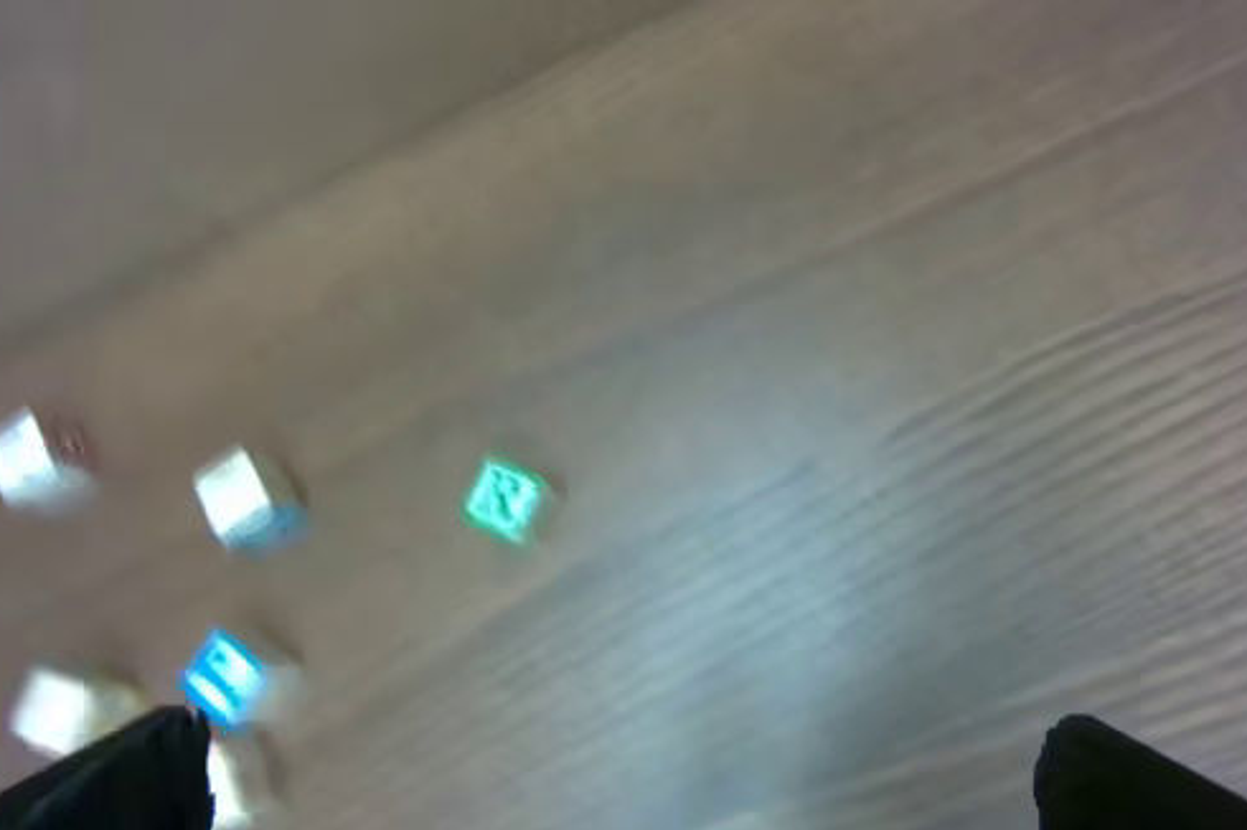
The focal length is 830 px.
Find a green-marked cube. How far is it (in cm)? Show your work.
Position in the image: (506, 498)
Edge pixels: (474, 483), (540, 516)
Size in the image = √((540 - 474)² + (516 - 483)²) = 74 px
Real size ≈ 3.2 cm
Depth = focal length · real size / size in the image = 830 · 3.2 / 74 = 35.9 cm
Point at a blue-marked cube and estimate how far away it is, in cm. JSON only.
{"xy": [222, 673], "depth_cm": 34.7}
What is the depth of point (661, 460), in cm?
36.6
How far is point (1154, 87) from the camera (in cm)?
36.8
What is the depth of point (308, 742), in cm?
36.3
